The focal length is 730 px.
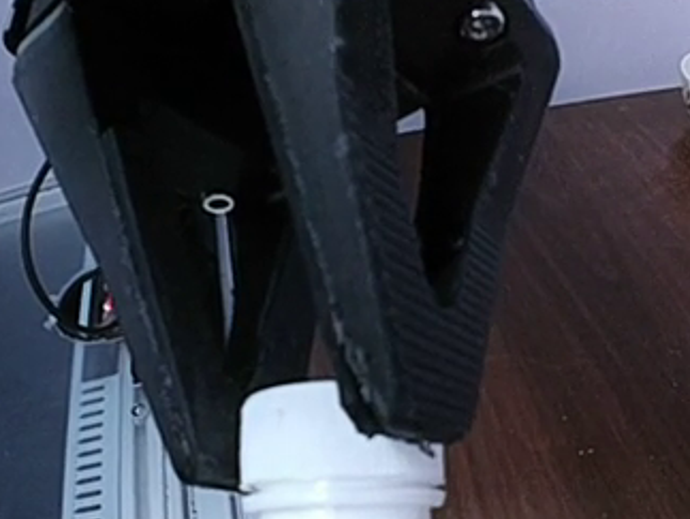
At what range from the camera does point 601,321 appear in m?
0.479

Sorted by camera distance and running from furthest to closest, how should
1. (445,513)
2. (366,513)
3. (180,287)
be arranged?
(445,513)
(180,287)
(366,513)

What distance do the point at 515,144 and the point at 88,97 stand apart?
0.206ft

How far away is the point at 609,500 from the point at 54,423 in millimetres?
366

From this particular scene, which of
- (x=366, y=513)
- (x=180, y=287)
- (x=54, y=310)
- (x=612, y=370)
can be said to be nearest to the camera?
(x=366, y=513)

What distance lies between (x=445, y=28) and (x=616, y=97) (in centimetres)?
66.9

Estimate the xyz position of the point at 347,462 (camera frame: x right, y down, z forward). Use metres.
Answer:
(0.000, 0.021, 0.075)

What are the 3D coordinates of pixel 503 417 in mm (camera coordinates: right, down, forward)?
(98, 96, 432)

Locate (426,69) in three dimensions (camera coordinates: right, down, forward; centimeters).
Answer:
(1.3, -3.0, 11.2)

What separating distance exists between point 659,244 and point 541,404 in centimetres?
18.7

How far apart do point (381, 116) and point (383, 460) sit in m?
0.038

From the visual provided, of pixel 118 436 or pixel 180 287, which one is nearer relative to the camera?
pixel 180 287

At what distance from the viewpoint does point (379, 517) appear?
74 mm

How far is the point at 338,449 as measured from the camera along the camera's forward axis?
0.075m

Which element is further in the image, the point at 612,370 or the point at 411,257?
the point at 612,370

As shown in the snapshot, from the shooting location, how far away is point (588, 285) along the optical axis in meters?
0.509

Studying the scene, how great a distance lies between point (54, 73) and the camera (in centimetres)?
10.3

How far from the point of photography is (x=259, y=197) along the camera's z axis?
0.400 ft

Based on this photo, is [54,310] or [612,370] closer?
[612,370]

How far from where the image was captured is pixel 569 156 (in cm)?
63.1

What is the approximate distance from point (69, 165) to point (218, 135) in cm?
2.7

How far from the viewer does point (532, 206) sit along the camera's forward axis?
58.5cm

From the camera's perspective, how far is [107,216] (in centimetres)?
9.5
